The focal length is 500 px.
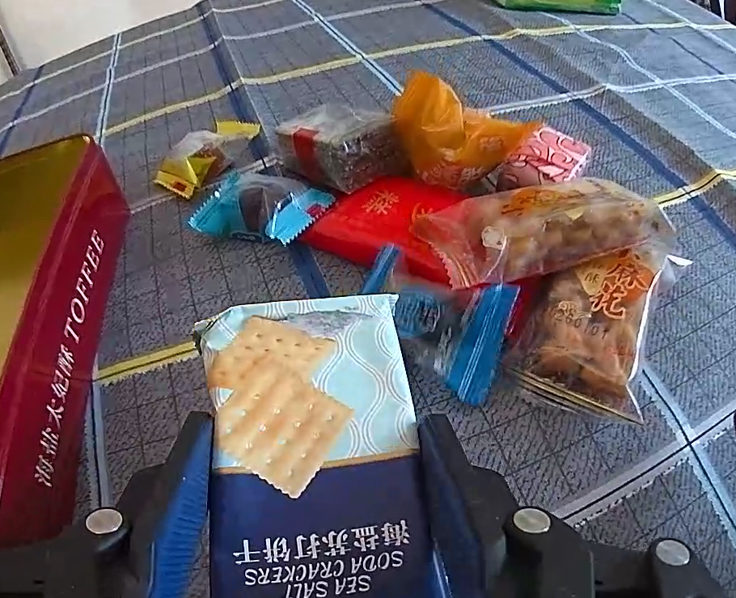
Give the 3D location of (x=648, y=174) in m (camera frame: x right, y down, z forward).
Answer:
(0.162, -0.070, 0.247)

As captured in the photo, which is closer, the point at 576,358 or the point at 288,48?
the point at 576,358

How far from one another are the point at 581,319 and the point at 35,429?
0.194 meters

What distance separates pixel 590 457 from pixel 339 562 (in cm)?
10.1

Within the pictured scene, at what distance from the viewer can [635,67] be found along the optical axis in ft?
1.092

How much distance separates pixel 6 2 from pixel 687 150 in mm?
828

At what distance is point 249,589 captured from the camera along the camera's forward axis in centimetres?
9.0

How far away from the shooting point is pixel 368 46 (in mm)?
366

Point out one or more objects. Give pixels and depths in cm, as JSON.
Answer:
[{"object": "grey checked tablecloth", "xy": [687, 89], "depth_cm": 31.4}]

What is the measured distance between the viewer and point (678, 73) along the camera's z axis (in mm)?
331

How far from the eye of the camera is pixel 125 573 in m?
0.065

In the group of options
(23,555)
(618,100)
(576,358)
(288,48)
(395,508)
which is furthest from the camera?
(288,48)

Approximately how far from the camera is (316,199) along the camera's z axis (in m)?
0.224

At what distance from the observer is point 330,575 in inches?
3.65

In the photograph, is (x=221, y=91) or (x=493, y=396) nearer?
(x=493, y=396)

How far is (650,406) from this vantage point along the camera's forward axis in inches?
6.40

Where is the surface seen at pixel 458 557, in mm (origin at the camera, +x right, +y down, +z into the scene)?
(18, 47, 82)

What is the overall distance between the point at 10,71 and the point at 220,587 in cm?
81.4
